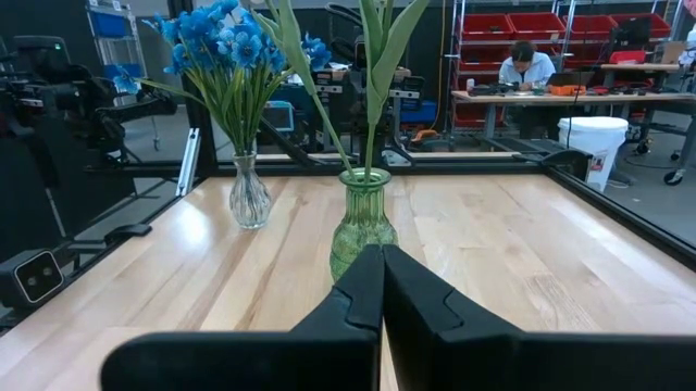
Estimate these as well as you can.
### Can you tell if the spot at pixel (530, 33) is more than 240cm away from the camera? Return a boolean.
True

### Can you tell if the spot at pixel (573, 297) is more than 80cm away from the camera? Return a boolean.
False

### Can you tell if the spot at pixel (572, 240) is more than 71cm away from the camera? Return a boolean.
False

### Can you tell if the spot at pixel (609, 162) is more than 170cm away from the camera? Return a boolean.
True

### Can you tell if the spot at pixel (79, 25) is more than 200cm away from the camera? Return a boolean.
True

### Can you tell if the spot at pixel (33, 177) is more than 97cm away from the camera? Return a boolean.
True

